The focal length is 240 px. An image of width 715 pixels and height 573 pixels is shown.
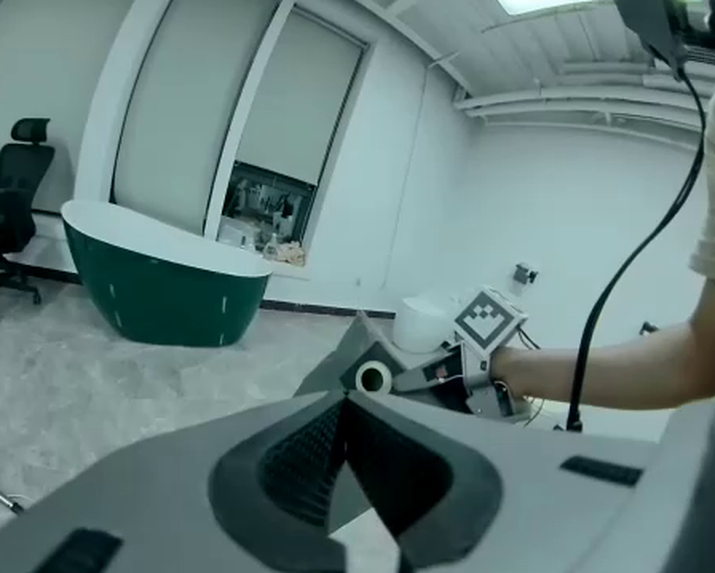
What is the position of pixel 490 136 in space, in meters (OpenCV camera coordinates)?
(1.487, -1.629, 2.226)

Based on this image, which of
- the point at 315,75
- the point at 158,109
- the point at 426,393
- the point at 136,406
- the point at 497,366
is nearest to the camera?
the point at 497,366

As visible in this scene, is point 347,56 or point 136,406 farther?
point 347,56

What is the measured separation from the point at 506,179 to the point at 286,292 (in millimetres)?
2394

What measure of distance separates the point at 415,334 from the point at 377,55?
2508 mm

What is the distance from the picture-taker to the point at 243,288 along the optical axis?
1.233 metres

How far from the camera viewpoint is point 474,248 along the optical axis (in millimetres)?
2337

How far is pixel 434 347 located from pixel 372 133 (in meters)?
2.045

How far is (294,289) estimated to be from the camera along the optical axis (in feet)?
6.896

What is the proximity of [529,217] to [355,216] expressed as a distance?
1.593 meters

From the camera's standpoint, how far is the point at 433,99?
6.599 feet

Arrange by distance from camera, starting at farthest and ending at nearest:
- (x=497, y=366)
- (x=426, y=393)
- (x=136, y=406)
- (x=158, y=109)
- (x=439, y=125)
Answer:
(x=439, y=125)
(x=158, y=109)
(x=136, y=406)
(x=426, y=393)
(x=497, y=366)

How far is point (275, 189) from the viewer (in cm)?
185.5

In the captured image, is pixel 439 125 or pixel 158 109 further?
pixel 439 125

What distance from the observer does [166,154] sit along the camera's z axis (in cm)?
131.6

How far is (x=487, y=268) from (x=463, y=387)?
87.72 inches

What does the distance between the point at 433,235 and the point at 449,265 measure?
0.385 m

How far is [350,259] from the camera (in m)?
2.264

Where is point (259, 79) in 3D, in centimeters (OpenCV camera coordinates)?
(-68.7, -149.8, 132.1)

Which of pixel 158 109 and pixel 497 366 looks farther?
pixel 158 109

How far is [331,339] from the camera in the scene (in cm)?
195.0

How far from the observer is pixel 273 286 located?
199.3 centimetres

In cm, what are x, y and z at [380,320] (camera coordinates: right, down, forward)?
(25.8, 37.3, 267.0)
